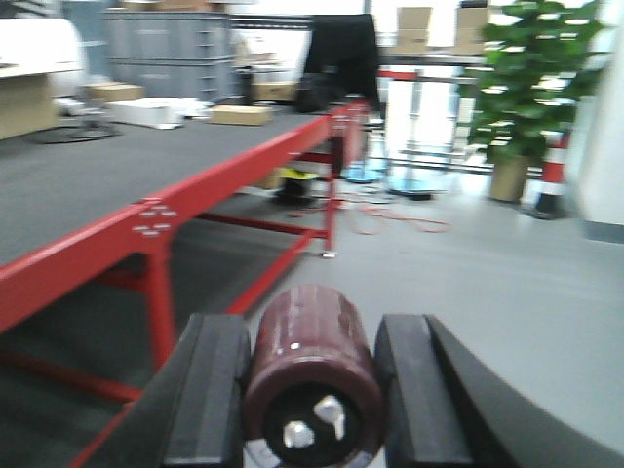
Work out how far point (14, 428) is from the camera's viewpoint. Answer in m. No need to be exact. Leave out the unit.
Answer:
1.4
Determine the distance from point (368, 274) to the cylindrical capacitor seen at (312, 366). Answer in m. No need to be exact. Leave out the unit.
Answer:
2.1
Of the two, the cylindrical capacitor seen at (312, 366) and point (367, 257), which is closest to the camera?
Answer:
cylindrical capacitor seen at (312, 366)
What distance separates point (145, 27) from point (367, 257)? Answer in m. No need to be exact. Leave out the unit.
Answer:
1.4
